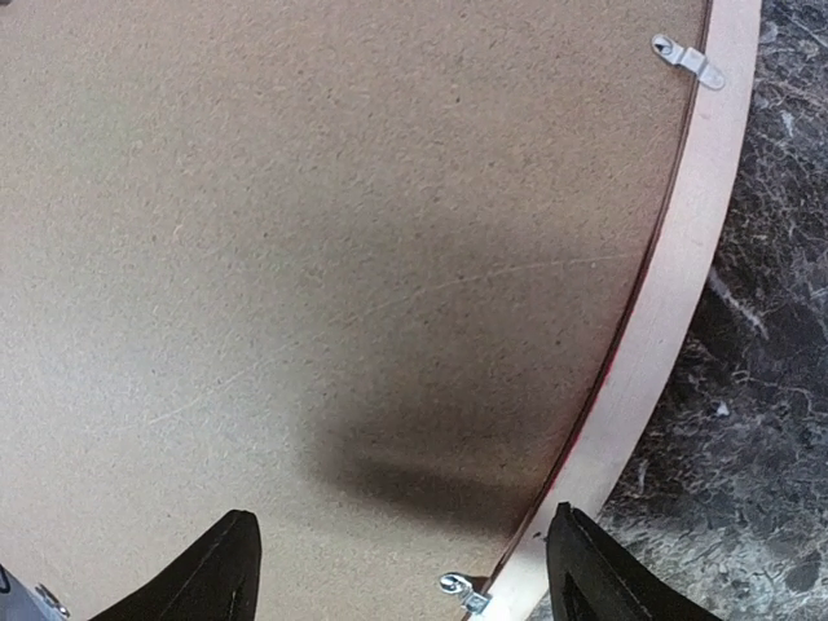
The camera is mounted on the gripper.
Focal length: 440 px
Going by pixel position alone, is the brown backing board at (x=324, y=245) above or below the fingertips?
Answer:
above
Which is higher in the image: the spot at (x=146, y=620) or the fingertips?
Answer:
the fingertips
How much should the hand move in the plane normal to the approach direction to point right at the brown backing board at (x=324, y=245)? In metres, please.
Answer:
left 0.022 metres / up 0.053 metres
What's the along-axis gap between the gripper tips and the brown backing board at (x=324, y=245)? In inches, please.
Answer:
2.0 inches
